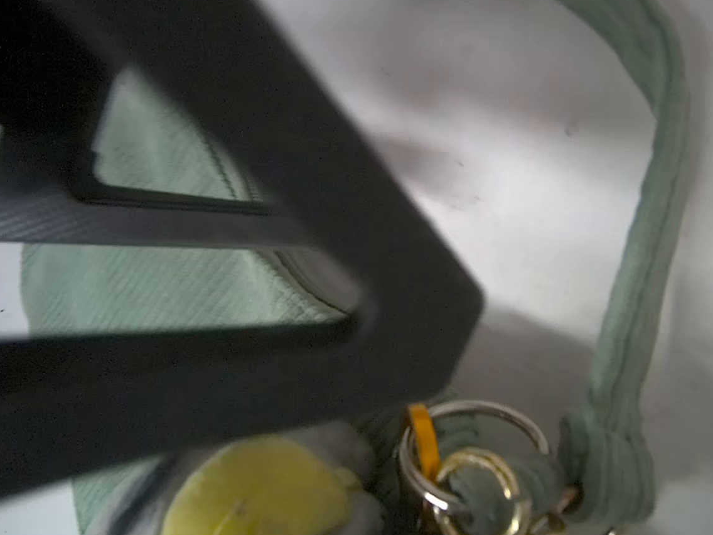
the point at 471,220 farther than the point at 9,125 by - 35 mm
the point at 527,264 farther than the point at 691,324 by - 22 mm
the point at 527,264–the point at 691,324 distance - 41 mm
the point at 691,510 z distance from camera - 83 mm
